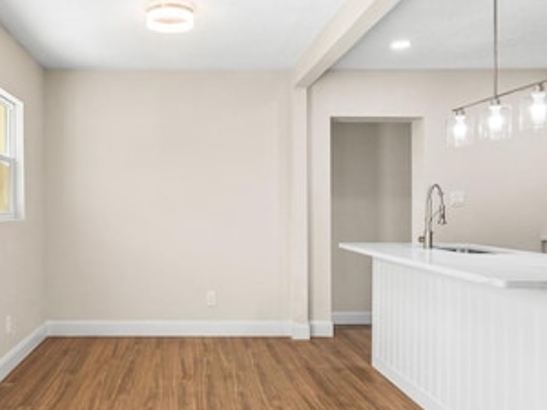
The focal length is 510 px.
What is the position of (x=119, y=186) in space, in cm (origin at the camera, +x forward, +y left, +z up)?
(482, 153, 18)

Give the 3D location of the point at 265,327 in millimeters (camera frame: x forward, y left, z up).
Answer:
(5023, 123, -1196)

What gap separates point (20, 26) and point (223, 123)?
2075mm

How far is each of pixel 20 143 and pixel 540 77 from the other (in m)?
4.87

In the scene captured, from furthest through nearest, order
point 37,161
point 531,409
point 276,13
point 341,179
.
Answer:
point 341,179, point 37,161, point 276,13, point 531,409

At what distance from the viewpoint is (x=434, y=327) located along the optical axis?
3291mm

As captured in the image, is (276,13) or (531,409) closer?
(531,409)

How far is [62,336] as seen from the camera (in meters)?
4.64

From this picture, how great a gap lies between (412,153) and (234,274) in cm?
222

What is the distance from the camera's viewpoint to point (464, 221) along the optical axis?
5.36 metres

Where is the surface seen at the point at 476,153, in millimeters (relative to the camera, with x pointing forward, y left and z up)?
(5389, -1870, 480)

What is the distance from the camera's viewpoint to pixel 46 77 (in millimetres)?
4686

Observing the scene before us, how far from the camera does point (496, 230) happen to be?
541 centimetres

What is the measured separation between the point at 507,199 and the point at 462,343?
282 centimetres

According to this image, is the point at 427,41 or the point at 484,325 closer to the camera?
the point at 484,325

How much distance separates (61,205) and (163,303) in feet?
4.57

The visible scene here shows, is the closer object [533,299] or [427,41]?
[533,299]

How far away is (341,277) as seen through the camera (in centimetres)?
604

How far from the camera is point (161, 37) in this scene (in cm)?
393

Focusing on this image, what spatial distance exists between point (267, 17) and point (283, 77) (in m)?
1.49

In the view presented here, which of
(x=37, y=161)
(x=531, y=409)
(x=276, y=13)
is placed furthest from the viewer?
(x=37, y=161)

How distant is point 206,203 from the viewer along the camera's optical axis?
497cm

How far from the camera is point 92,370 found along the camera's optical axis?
12.1 ft
